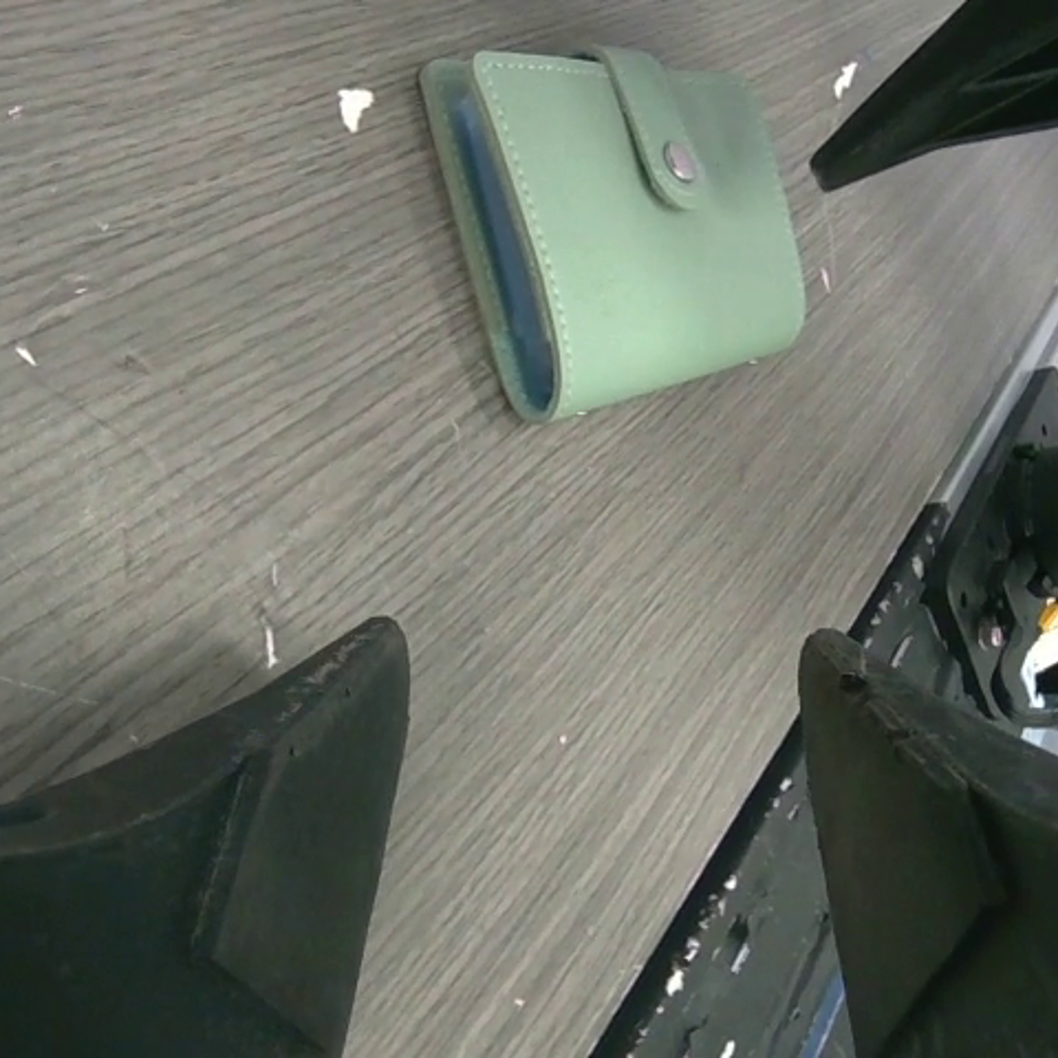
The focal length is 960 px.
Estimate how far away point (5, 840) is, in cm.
6.5
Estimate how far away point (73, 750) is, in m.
0.136
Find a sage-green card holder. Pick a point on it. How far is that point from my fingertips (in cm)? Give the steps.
Where the fingertips would meet: pixel (600, 649), depth: about 14.9 cm
Sage-green card holder: pixel (600, 148), depth: about 20.8 cm
Ahead = object depth - fingertip depth = 20.8 - 14.9 = 5.9 cm
Right of the fingertips: about -0.1 cm
Down from the fingertips: about -10.2 cm
Straight-line distance = sqrt(ahead^2 + right^2 + down^2) = sqrt(5.9^2 + (-0.1)^2 + (-10.2)^2) = 11.8 cm
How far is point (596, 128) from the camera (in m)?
0.208
